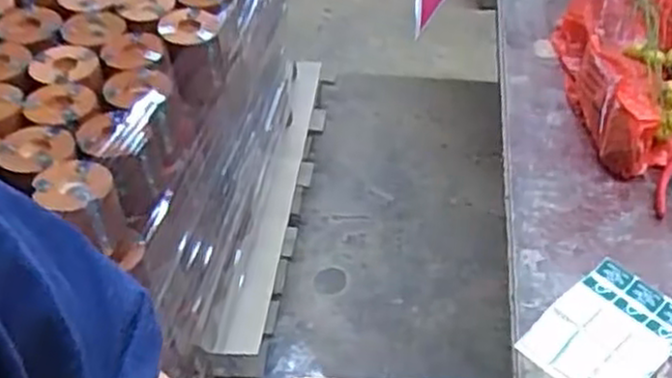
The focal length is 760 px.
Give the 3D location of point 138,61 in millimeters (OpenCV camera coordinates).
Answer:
(-242, -159, 1039)

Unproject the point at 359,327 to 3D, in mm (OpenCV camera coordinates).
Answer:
(48, 264, 1435)

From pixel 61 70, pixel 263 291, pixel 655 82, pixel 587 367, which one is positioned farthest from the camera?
pixel 263 291

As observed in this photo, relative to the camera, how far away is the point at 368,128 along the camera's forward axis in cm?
189.0

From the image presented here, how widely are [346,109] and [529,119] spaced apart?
111.6 centimetres

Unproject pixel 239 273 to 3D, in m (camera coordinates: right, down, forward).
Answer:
(-0.169, 0.157, 1.432)

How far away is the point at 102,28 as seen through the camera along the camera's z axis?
1102 millimetres

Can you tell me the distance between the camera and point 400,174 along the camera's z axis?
180.0 centimetres

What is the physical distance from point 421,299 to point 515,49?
0.681m

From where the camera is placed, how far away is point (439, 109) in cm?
184.4

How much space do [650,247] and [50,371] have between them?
57.5 cm

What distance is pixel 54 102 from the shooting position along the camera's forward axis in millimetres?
977

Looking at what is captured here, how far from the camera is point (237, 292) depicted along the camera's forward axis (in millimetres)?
1389

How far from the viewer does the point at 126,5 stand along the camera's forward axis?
3.714ft

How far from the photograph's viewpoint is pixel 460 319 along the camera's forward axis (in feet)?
4.734

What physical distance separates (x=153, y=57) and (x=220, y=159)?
0.224 metres

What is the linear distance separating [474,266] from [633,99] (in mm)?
832

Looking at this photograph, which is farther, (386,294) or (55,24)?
(386,294)

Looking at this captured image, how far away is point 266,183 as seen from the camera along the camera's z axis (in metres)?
1.549

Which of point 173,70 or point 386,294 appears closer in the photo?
point 173,70

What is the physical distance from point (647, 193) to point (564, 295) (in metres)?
0.179

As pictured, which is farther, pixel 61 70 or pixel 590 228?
pixel 61 70

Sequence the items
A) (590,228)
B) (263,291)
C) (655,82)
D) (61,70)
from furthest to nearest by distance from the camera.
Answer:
1. (263,291)
2. (61,70)
3. (655,82)
4. (590,228)
